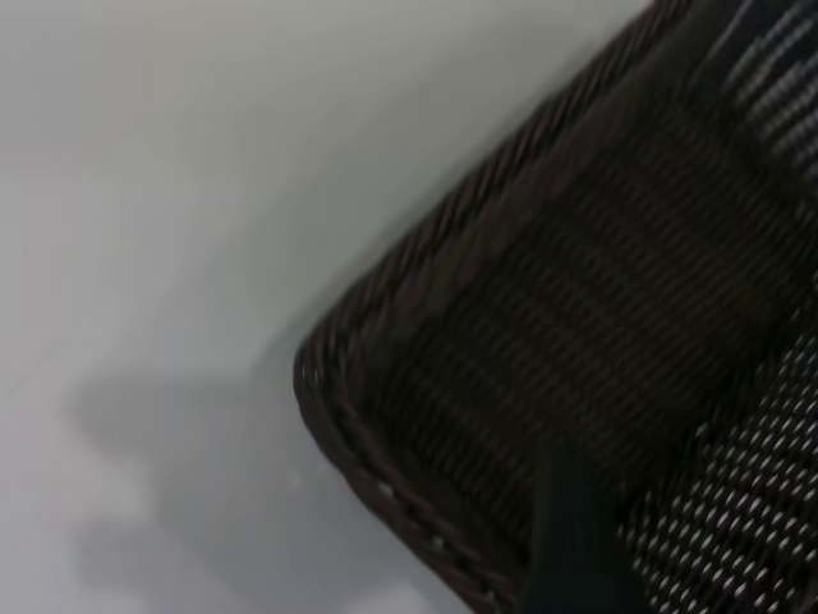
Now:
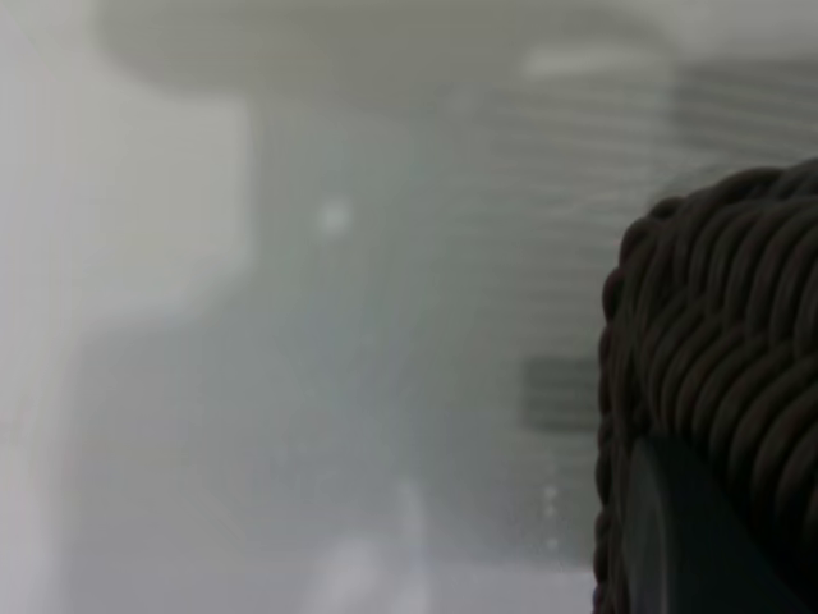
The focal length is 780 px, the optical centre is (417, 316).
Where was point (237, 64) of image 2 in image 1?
[221, 300]
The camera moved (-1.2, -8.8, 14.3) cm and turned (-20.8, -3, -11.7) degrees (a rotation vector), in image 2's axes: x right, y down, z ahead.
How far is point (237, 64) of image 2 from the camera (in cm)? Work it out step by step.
Same point in image 1: (221, 300)
Lens distortion: small
With the camera's turn undone = (221, 300) rotated by (20.8, 3, 11.7) degrees = (287, -35)
Shift in y = -35 - 64 = -99 px
Pixels from centre = -35 - 316 = -351 px
Depth = (focal length * move down - pixels from centre * move ahead) / shift = (780 * (-8.8) - (-351) * 14.3) / (-99) = (-6864 - (-5019.3)) / (-99) = -1844.7 / (-99) = 18.6 cm
